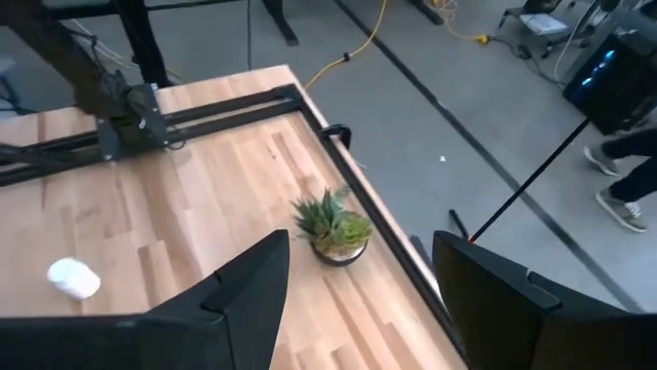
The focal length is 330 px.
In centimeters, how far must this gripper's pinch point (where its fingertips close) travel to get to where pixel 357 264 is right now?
50.9

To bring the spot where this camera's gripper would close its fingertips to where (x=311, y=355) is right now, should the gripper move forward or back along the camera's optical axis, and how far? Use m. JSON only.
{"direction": "forward", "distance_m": 0.397}

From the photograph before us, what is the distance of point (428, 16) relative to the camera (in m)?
3.029

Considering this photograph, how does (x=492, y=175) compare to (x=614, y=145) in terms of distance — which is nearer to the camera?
(x=492, y=175)

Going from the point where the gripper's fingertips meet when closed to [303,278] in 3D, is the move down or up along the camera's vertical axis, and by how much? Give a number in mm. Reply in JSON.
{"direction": "down", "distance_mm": 140}

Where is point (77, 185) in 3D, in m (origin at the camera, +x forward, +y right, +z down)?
(0.627, -0.486, 0.000)

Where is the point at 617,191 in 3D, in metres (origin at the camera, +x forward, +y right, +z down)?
(1.893, 1.619, 0.035)

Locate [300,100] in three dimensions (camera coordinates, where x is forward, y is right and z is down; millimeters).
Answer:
(822, -83, -209)

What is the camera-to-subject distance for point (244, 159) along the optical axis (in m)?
0.712

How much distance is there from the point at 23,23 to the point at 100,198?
1.035 feet

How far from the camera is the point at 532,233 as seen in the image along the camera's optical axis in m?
1.739

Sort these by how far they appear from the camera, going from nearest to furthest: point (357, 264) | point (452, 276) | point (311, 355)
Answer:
point (452, 276)
point (311, 355)
point (357, 264)

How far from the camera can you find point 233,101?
793 millimetres

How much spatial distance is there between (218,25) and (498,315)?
2.901m

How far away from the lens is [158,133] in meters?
0.684

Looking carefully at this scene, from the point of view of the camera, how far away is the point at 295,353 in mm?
504

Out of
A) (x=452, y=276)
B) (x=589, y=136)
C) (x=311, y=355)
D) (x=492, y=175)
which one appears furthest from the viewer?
(x=589, y=136)

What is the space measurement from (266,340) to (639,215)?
98.77 inches

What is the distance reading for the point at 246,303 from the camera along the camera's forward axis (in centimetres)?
6.8

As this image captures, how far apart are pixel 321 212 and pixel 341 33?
249.0 cm

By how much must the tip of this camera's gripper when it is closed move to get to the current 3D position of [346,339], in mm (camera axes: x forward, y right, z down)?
(416, 9, 224)

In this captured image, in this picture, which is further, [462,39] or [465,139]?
[462,39]

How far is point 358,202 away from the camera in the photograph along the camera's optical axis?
67.8 cm

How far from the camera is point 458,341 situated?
534 millimetres

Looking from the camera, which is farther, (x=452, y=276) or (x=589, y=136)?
(x=589, y=136)

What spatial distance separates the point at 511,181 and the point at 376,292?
1685mm

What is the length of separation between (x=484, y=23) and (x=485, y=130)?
4.912 feet
